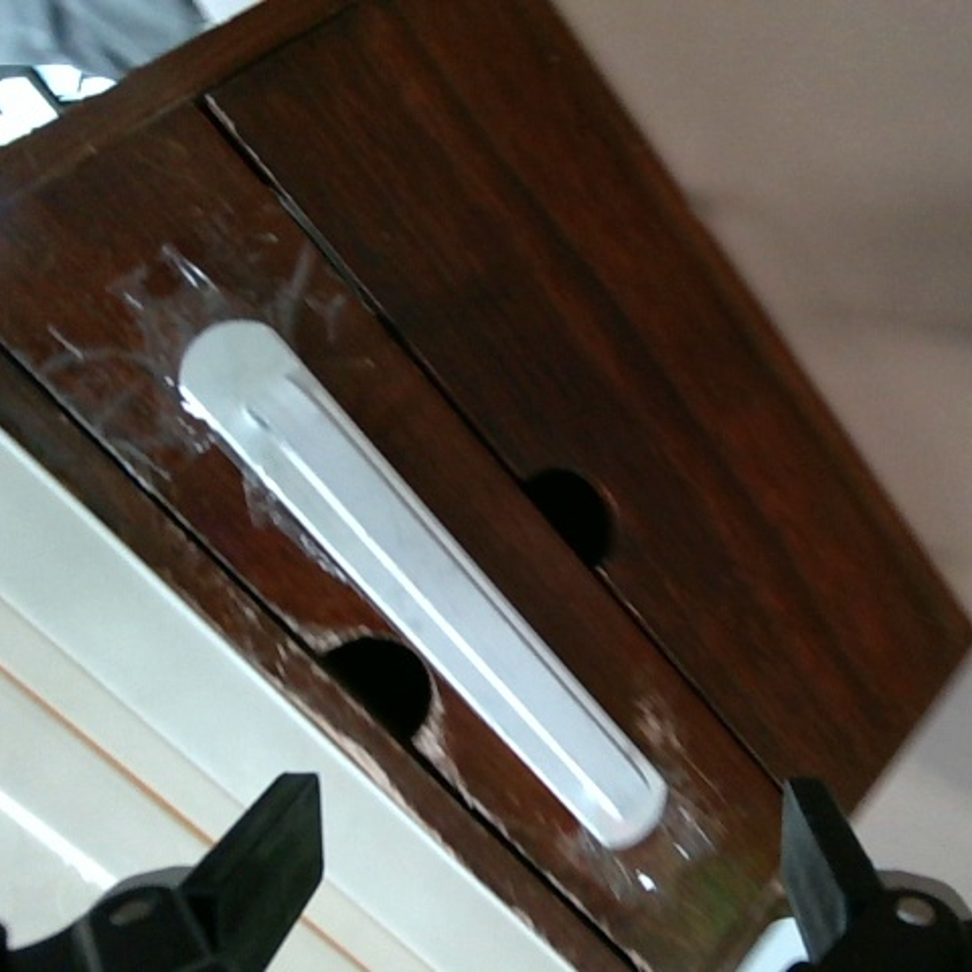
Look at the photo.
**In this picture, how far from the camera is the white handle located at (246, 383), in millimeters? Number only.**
220

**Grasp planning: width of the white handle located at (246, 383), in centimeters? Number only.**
3.0

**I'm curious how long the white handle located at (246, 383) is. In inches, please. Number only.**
8.6

